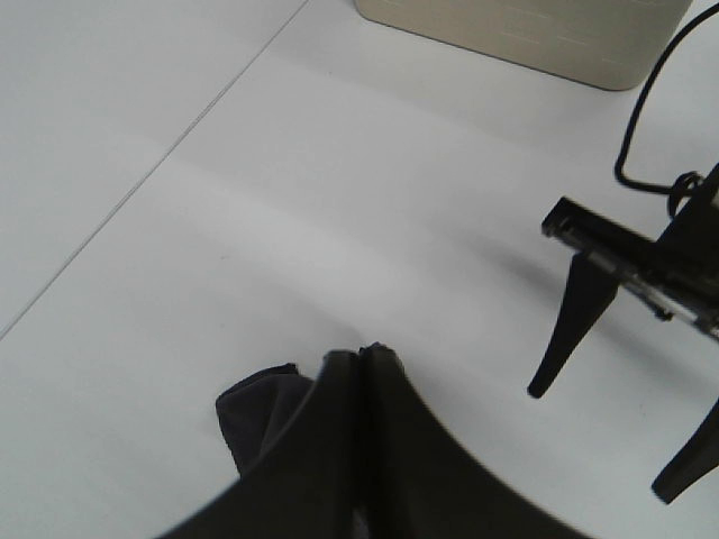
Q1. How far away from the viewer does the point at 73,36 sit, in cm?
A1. 65.4 centimetres.

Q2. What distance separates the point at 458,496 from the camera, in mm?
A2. 67 millimetres.

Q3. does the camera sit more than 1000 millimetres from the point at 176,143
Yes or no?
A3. No.

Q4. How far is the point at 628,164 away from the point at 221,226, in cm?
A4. 36.8 centimetres.

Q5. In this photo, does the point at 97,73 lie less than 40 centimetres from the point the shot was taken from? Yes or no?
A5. No.

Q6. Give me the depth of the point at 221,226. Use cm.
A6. 51.4 centimetres.

